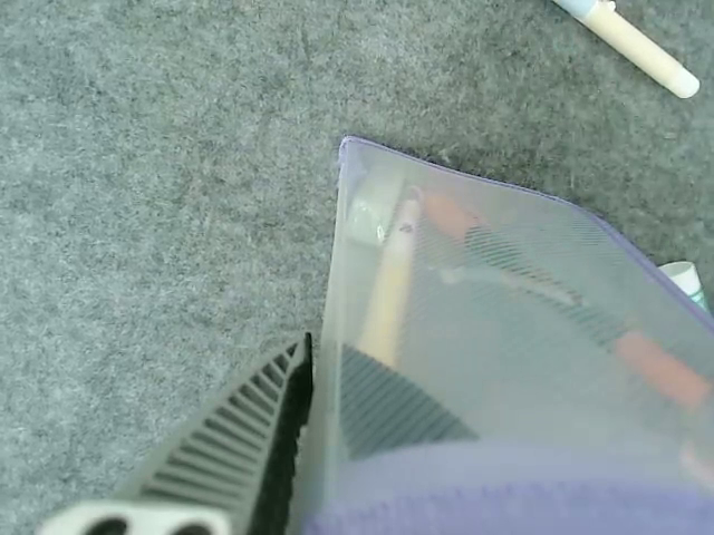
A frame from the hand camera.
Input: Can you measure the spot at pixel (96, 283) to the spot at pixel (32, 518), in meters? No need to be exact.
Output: 0.12 meters
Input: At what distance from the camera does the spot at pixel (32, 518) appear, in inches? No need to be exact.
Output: 9 inches
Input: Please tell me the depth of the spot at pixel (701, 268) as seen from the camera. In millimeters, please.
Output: 279 millimeters
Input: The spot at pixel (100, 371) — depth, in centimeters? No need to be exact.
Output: 24 centimeters
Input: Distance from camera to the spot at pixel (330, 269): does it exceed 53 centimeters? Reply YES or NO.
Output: NO
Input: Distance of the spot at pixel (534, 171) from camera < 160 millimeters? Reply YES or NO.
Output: NO
